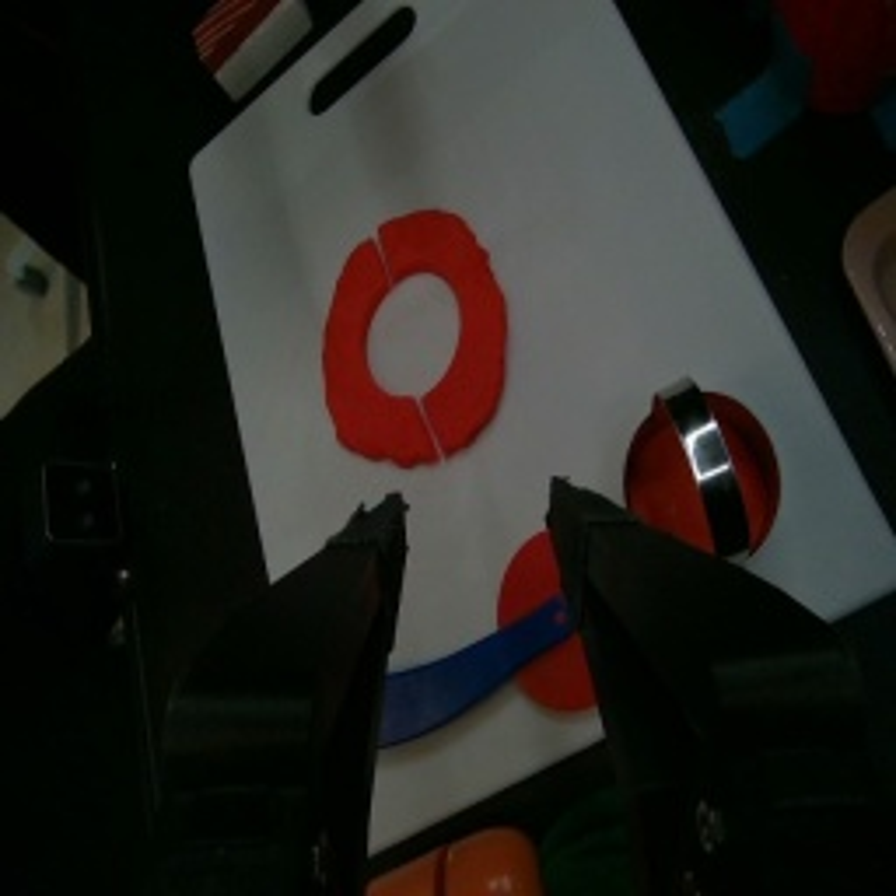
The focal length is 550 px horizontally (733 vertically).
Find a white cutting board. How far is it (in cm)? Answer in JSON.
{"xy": [621, 271], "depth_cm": 27.5}
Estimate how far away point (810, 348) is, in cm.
23.5
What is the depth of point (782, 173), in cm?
25.4
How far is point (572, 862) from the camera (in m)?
0.233
